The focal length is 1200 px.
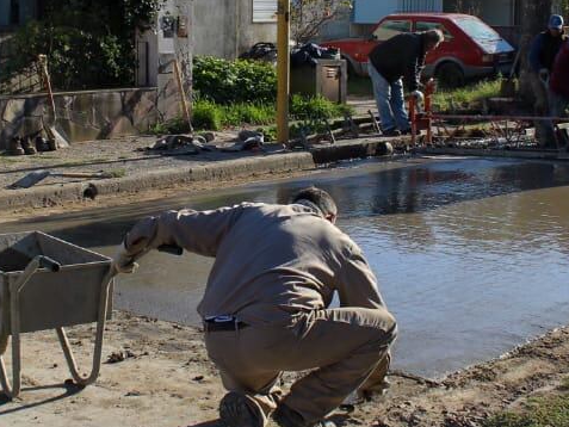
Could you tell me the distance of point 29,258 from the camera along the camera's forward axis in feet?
21.3

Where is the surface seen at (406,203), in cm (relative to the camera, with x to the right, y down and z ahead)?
(120, -11, 1203)

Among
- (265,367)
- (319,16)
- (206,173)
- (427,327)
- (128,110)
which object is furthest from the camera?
(319,16)

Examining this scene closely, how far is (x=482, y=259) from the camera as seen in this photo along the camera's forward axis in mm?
9351

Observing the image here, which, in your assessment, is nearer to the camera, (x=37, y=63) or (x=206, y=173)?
(x=206, y=173)

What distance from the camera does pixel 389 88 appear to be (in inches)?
661

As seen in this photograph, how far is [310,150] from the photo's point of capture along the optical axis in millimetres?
15196

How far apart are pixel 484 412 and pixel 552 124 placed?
10.5 meters

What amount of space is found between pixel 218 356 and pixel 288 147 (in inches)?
411

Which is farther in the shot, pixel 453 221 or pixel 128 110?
pixel 128 110

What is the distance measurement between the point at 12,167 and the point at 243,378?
861 cm

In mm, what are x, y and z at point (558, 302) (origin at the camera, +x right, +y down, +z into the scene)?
(1778, 569, 8033)

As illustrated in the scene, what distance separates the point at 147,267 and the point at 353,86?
16.5m

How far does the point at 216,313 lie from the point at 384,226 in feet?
18.6

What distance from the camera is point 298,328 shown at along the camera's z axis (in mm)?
5068

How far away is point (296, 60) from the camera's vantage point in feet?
68.4

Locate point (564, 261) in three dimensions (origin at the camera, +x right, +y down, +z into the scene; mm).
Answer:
(2107, 355, 9294)

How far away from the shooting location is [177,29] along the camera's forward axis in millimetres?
17187

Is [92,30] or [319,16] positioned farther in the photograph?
[319,16]

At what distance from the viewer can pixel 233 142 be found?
15.8 metres

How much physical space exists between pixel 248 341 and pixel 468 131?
42.2ft

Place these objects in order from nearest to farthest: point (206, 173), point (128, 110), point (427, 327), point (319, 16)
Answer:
point (427, 327), point (206, 173), point (128, 110), point (319, 16)

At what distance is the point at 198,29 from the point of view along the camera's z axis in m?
23.3
